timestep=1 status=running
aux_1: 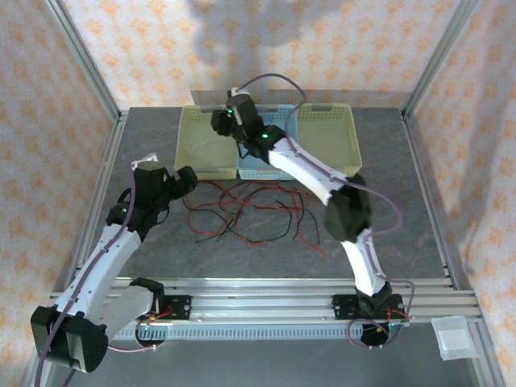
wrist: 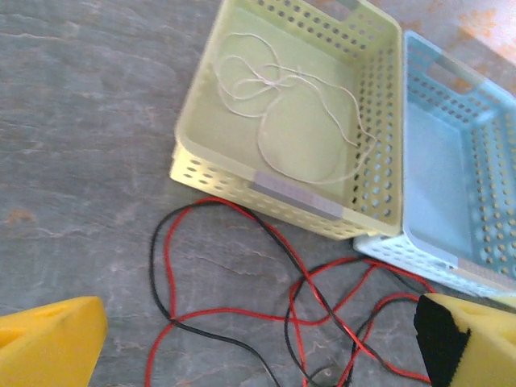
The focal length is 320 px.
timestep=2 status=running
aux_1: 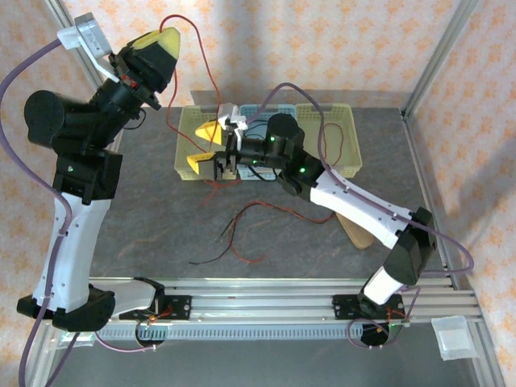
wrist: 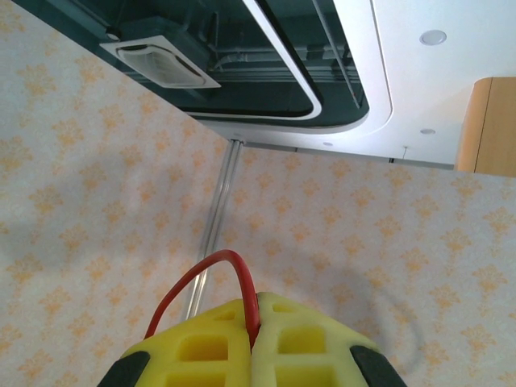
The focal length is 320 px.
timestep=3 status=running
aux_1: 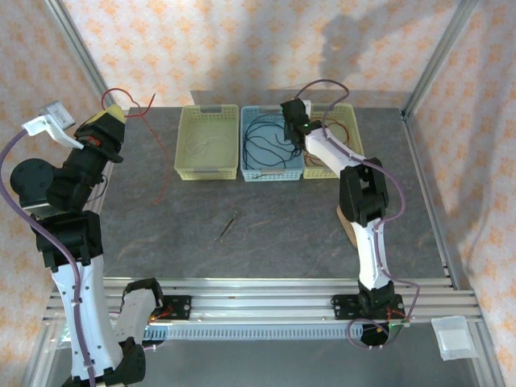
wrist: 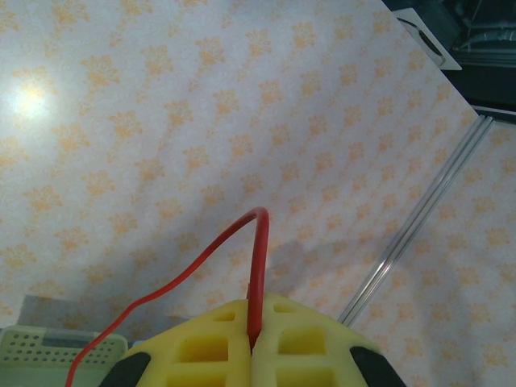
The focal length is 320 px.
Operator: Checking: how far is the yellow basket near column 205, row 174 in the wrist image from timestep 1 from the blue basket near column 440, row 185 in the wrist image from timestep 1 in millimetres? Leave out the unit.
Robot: 351
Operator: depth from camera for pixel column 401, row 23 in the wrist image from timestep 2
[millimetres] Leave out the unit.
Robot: 1854
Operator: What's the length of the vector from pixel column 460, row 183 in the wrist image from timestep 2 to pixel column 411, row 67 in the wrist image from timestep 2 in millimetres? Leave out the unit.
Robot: 1864
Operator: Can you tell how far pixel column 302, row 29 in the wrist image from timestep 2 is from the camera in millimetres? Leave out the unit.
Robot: 2721
